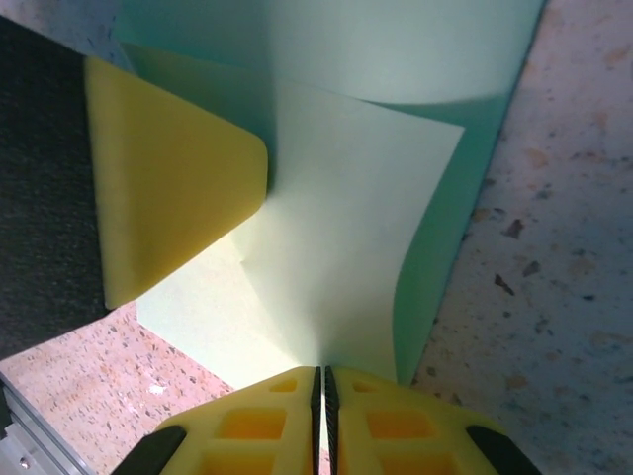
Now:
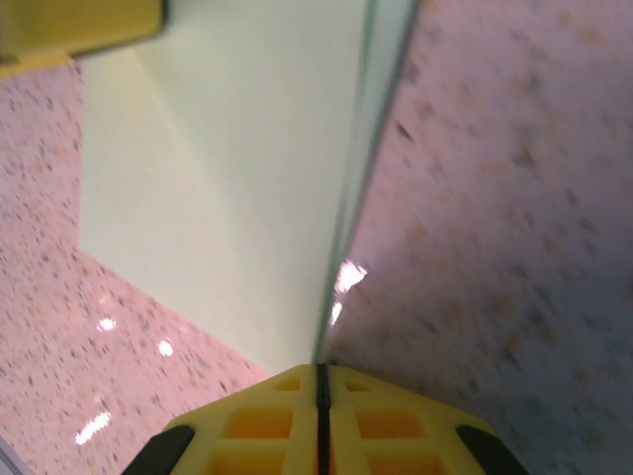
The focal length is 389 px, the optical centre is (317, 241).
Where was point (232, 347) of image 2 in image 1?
hidden
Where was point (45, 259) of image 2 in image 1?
[113, 329]
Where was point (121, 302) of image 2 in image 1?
[192, 379]
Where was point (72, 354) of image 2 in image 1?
[147, 414]
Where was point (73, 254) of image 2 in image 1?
[141, 331]
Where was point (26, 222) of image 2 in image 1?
hidden
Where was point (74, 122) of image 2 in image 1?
hidden
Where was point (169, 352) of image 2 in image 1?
hidden
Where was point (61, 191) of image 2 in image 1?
hidden
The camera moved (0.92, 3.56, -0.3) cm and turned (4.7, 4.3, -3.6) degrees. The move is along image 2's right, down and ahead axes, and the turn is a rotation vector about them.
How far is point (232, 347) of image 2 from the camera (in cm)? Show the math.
Match in image 1: hidden, so can't triangulate
Depth by eye ≈ 10.8 cm
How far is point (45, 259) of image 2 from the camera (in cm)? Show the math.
Match in image 1: (113, 329)
Lens distortion: small
Corrected for the turn = (113, 329) rotated by (-4.7, -4.3, 3.6) degrees = (63, 353)
Shift in y = 353 − 259 = 94 px
Pixels from centre = 353 − 241 = 112 px
Depth = (focal length × move down − pixels from centre × move ahead) / shift = (389 × 3.56 − 112 × (-0.3)) / 94 = (1384.84 − (-33.6)) / 94 = 1418.44 / 94 = 15.1 cm
